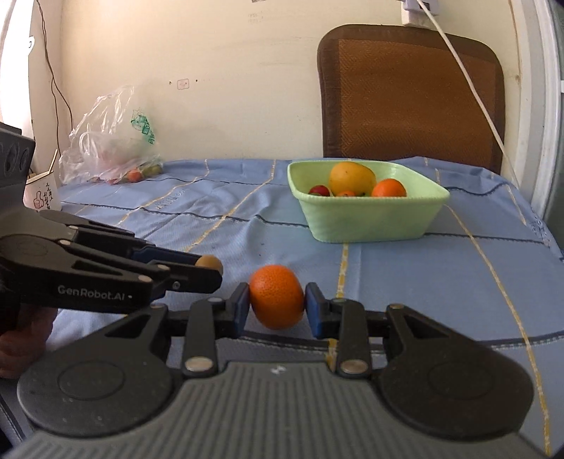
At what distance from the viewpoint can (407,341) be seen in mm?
62

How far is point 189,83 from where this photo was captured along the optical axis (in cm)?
52.0

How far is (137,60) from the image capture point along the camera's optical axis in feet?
1.697

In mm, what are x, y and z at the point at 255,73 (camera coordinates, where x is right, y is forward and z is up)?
(-44, 476, 317)

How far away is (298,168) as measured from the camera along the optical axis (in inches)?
14.68

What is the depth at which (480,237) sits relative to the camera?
0.251m

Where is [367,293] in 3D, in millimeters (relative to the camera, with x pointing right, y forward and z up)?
(70, 193, -51)

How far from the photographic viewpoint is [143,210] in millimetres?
372

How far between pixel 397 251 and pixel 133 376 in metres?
0.247

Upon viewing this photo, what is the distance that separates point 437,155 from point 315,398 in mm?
518

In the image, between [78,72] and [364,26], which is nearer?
[364,26]

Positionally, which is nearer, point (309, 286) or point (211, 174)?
point (309, 286)

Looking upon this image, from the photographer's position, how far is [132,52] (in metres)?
0.507

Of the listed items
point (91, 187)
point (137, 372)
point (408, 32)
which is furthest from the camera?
point (91, 187)

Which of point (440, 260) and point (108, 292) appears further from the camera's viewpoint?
point (440, 260)

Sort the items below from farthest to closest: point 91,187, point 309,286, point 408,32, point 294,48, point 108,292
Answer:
point 91,187 → point 294,48 → point 408,32 → point 309,286 → point 108,292

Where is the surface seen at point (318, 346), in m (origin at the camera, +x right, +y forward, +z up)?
(0.027, 0.155, -0.076)

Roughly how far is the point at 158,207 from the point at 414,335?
39.5 cm

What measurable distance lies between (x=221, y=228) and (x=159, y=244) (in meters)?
0.076

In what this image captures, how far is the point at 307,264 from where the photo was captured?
0.768 feet

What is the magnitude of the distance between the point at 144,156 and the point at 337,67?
1.596 ft

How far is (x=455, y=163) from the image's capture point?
414 millimetres

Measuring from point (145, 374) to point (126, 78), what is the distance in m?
0.769
